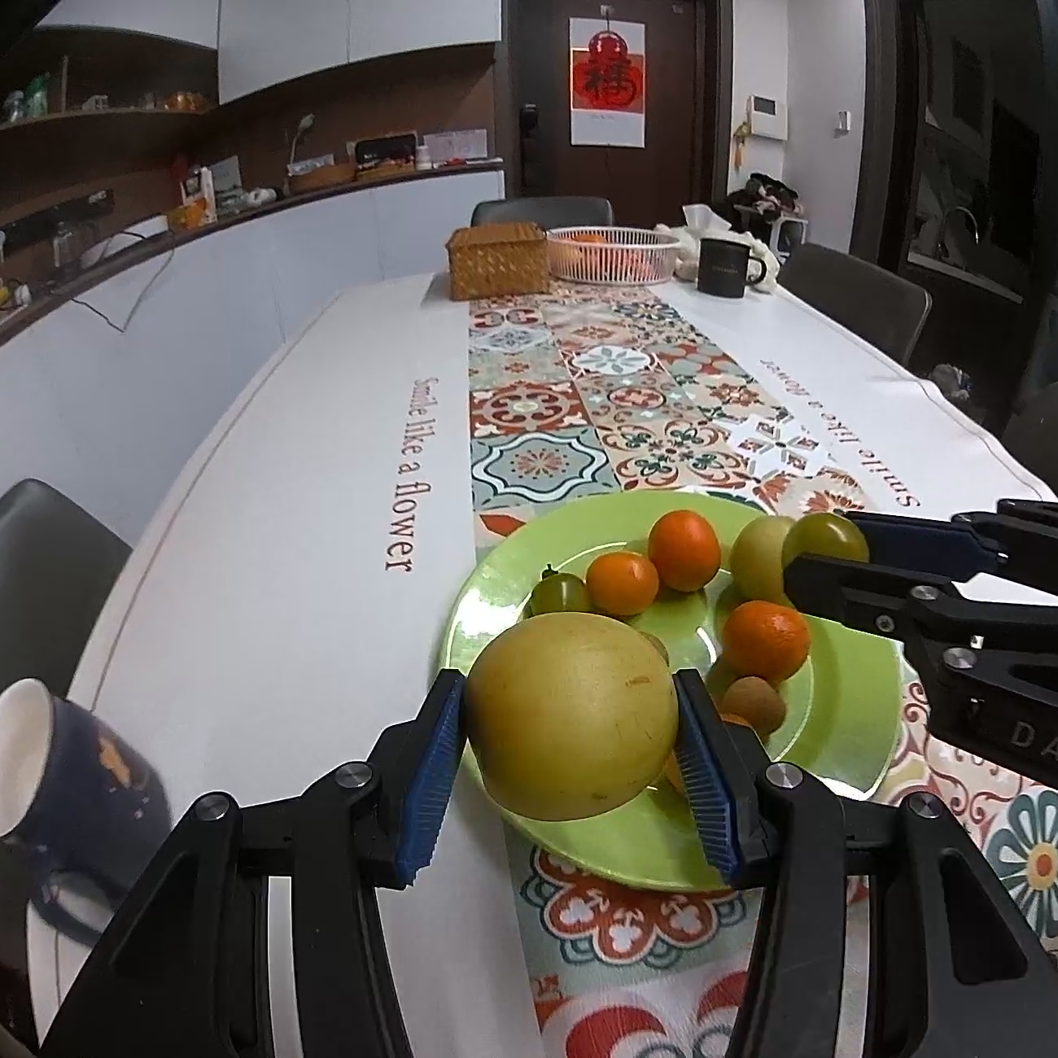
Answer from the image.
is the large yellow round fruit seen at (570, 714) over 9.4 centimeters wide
no

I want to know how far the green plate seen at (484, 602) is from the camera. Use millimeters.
238 millimeters from the camera.

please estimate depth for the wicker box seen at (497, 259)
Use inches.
Approximately 26.1 inches.

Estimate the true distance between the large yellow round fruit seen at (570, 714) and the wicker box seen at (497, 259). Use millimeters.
My estimate is 752 millimeters.

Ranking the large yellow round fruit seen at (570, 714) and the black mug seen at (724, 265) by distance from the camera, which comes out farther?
the black mug

